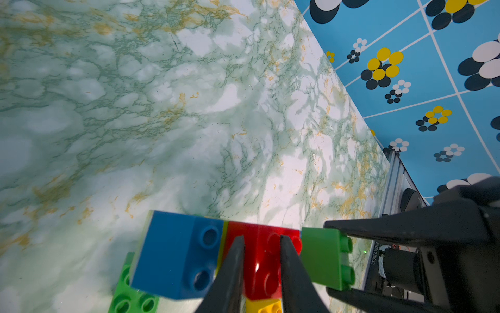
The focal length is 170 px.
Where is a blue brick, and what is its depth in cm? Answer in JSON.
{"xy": [174, 264], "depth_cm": 8.0}
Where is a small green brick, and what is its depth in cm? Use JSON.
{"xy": [327, 246], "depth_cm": 11.7}
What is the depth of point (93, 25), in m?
0.185
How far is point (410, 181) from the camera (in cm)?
54.4
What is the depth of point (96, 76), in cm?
17.7
